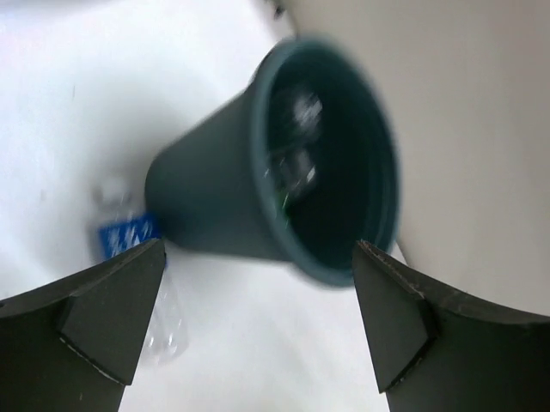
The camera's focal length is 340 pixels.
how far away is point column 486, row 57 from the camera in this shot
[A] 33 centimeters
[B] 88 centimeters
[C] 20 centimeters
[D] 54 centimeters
[D] 54 centimeters
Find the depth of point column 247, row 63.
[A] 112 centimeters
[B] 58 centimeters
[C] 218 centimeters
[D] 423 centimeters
[B] 58 centimeters
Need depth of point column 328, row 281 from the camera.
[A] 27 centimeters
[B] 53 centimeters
[A] 27 centimeters
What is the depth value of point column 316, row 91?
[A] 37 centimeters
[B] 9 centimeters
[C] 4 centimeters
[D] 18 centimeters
[A] 37 centimeters
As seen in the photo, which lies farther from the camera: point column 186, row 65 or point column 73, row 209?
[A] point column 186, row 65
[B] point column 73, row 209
[A] point column 186, row 65
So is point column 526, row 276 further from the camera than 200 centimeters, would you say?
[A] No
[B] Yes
[A] No
